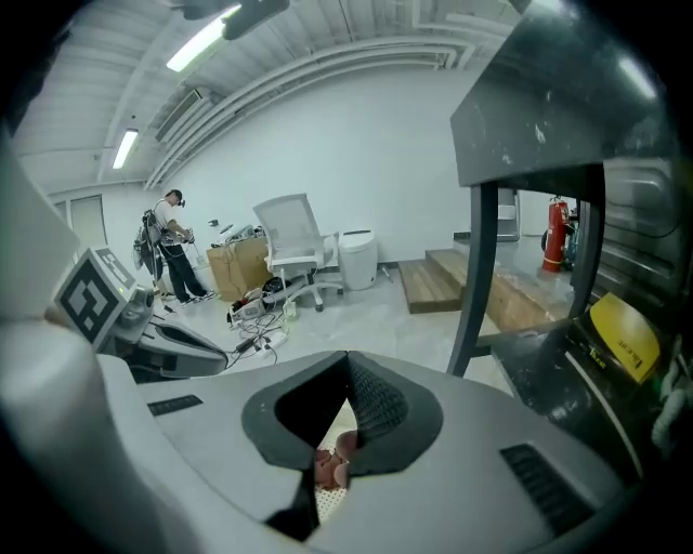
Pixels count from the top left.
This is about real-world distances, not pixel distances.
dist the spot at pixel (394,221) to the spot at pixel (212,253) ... 210 cm
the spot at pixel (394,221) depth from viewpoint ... 183 cm
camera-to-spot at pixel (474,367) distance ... 58 cm
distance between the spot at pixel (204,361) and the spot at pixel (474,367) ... 94 cm
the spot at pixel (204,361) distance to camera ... 13 cm
